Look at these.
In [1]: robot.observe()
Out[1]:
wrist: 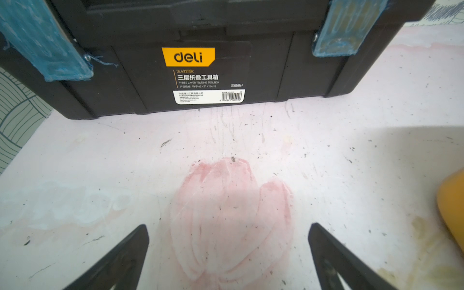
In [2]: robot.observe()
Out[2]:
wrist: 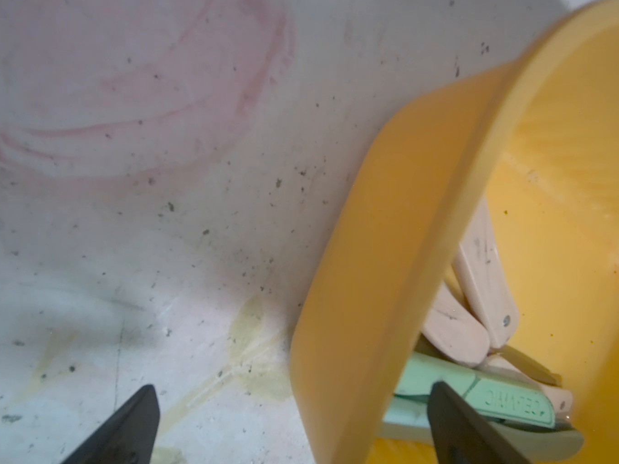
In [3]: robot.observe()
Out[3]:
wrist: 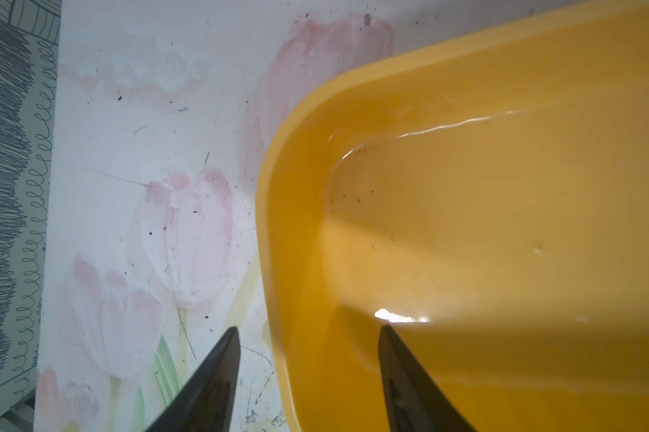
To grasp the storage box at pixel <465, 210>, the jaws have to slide right.
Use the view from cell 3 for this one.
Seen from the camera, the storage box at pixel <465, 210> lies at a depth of 14.1 centimetres.
